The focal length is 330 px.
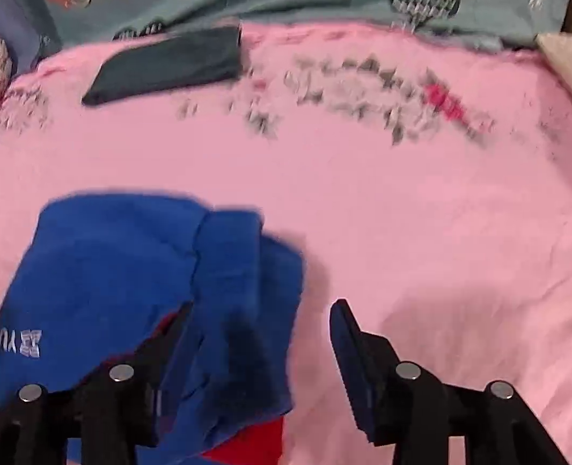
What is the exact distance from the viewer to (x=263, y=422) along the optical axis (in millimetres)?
155

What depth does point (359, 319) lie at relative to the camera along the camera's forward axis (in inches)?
8.59

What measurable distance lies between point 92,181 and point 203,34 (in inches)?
12.13

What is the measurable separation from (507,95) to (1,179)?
31.90 inches

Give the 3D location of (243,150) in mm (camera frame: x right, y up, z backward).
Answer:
(-44, 86, -335)

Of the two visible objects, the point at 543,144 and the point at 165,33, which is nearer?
the point at 543,144

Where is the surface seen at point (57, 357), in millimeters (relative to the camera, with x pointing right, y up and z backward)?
(-129, -73, -146)

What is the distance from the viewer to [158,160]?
1.103ft

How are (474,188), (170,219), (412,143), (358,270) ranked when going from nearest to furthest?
(170,219)
(358,270)
(474,188)
(412,143)

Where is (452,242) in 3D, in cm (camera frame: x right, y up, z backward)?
(14.2, -0.9, -25.6)

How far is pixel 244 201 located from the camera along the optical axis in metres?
0.291

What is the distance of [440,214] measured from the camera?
10.83 inches

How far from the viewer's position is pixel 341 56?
45.2 cm

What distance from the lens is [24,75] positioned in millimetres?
551

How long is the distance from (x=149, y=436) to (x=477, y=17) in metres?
0.739

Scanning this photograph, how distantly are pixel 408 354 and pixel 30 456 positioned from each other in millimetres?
211

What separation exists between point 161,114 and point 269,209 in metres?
0.231

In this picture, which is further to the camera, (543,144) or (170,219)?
(543,144)

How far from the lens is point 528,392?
0.169 metres

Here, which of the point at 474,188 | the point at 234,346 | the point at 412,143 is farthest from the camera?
the point at 412,143

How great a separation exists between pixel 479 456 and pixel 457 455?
0.487ft

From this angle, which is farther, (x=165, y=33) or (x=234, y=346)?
(x=165, y=33)

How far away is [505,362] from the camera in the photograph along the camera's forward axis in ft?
0.612
